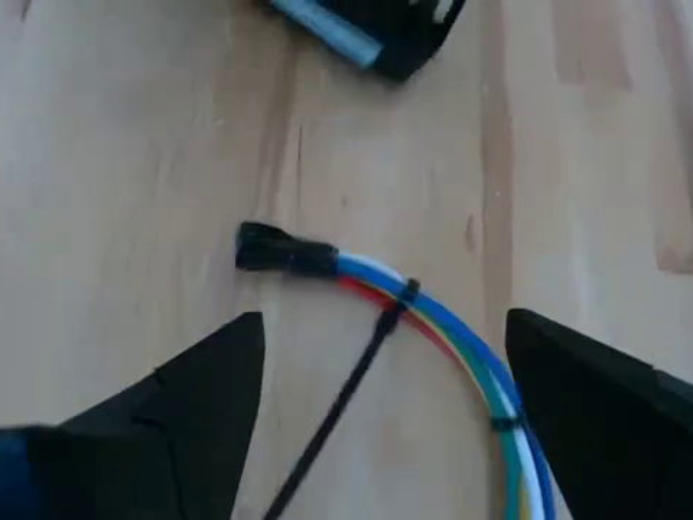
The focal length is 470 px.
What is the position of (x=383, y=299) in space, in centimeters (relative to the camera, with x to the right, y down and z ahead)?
(1.5, 1.7, 19.5)

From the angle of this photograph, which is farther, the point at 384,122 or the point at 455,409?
the point at 384,122

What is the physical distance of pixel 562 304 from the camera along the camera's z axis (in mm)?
209

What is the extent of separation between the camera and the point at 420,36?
0.218 metres

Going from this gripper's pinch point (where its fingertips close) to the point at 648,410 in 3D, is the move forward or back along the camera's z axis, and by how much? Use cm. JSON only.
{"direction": "back", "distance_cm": 4.5}

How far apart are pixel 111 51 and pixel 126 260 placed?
0.106m

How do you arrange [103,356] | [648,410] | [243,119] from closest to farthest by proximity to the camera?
1. [648,410]
2. [103,356]
3. [243,119]

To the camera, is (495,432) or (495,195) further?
(495,195)

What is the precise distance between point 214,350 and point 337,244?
0.125m

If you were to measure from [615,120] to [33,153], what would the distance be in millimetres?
283

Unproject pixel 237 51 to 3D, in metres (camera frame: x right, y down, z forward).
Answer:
(-0.054, -0.102, 0.228)

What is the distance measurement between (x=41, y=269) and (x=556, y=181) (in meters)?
0.233

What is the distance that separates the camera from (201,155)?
0.208 m

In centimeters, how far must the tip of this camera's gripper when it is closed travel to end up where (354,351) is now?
8.2

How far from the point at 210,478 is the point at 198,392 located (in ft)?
0.052

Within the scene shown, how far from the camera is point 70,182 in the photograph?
19.5 centimetres

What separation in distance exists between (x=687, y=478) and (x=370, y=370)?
13.5 centimetres

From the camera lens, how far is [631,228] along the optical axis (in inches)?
8.97

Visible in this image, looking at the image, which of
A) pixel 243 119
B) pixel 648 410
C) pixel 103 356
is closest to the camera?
pixel 648 410

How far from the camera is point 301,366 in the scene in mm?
184

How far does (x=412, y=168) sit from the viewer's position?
220mm

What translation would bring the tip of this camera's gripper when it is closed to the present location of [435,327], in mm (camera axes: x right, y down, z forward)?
(26, 9, 83)

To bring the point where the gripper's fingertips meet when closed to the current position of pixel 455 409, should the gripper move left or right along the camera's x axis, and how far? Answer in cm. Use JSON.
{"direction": "right", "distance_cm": 3.3}

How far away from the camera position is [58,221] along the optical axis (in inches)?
7.45

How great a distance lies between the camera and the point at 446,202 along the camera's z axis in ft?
0.710

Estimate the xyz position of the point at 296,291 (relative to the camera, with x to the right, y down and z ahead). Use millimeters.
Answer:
(-21, 13, 193)
